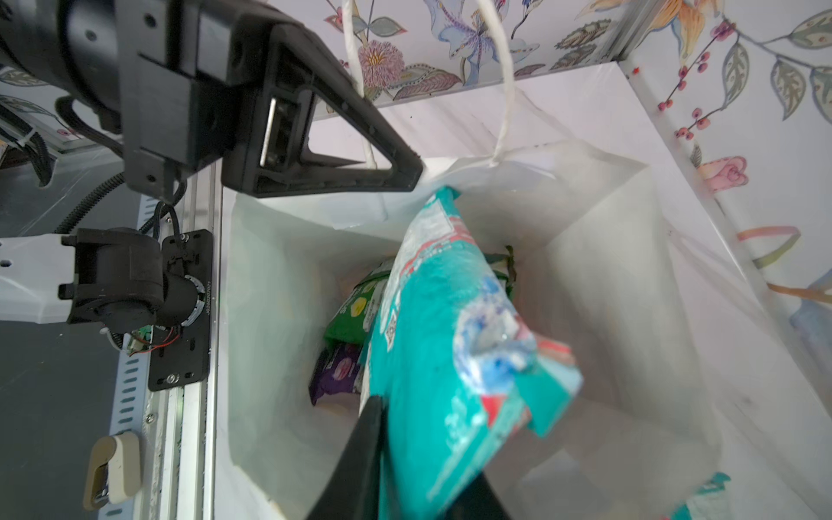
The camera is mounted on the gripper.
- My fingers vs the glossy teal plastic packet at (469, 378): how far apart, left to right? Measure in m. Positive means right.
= 0.014
